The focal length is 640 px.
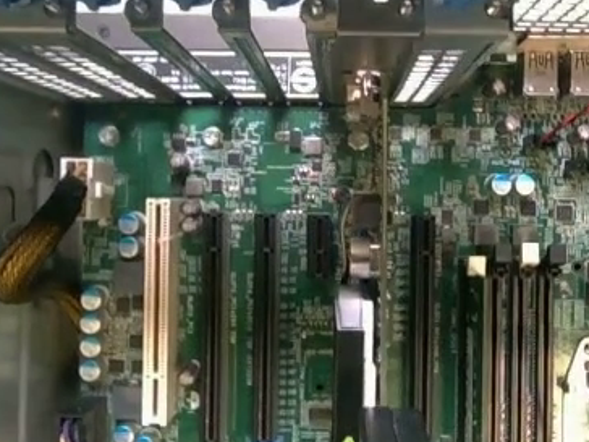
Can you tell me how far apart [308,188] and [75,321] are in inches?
4.29

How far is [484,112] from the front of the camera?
0.822ft

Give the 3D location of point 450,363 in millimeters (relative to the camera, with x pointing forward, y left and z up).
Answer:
(254, -63, -57)

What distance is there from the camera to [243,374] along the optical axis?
0.853ft

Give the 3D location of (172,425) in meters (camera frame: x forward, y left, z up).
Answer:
(0.263, 0.048, -0.081)

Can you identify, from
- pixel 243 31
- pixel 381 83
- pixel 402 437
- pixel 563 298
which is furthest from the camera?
pixel 563 298

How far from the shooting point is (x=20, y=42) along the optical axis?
0.528 ft

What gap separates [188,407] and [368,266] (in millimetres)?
111

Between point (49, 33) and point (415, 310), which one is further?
point (415, 310)

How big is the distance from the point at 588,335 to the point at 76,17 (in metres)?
0.22

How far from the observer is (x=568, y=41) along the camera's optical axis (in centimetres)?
21.9

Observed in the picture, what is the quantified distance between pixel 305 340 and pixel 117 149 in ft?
0.35

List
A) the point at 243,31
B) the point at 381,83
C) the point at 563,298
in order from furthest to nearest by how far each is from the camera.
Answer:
the point at 563,298 > the point at 381,83 > the point at 243,31

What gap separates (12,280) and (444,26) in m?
0.14

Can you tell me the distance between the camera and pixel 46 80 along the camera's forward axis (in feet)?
0.69

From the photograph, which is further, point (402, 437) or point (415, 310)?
point (415, 310)

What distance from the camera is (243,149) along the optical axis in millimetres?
259

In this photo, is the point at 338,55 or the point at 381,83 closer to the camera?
the point at 338,55

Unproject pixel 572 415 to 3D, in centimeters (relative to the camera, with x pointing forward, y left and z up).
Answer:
(25.0, -11.1, -7.8)

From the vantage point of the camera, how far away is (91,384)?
263mm

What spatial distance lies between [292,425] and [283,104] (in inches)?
5.07

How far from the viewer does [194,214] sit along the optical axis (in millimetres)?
252

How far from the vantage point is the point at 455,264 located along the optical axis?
0.25 m
